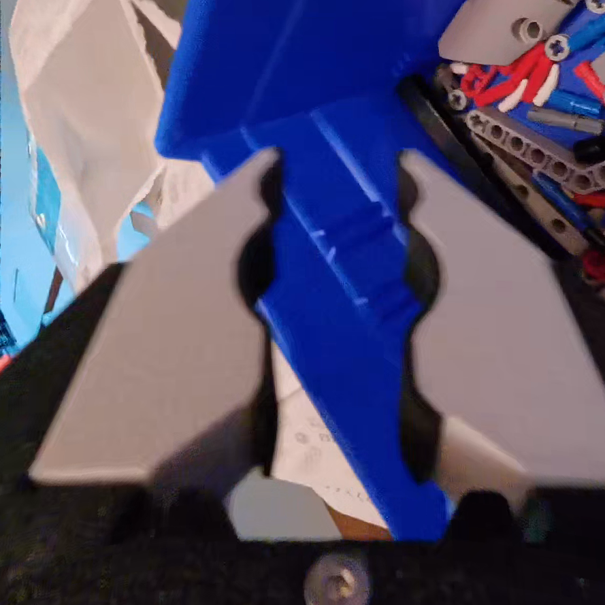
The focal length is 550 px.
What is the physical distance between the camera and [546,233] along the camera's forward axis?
17.2 centimetres

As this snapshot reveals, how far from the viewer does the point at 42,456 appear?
7.2 cm

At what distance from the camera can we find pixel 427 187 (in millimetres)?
112

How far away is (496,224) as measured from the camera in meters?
0.102

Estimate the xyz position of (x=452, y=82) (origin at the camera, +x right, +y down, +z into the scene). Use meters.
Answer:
(0.053, -0.078, 0.176)

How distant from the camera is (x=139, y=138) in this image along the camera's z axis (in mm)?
346

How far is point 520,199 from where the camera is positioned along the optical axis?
0.173 metres

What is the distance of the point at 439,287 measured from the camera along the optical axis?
93mm

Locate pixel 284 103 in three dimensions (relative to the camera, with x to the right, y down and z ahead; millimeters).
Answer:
(-5, -62, 159)

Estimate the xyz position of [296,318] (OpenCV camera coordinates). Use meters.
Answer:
(-0.001, 0.002, 0.151)

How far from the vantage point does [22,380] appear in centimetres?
8.0

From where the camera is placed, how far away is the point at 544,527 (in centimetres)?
6.6
